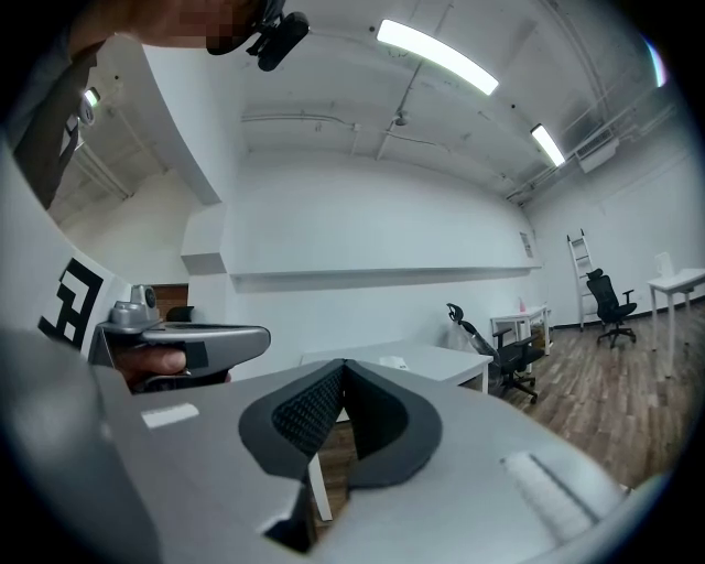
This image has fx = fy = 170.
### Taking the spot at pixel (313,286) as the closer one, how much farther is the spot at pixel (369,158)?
0.39 m.

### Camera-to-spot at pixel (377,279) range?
1.71 m.

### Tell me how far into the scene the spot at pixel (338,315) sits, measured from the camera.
1.54 m.

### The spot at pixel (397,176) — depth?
1.96 m.

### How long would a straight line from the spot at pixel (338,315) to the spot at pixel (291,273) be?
0.58 m.

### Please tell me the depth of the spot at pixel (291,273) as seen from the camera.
1.46 m.

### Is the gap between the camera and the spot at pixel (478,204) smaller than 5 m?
Yes.

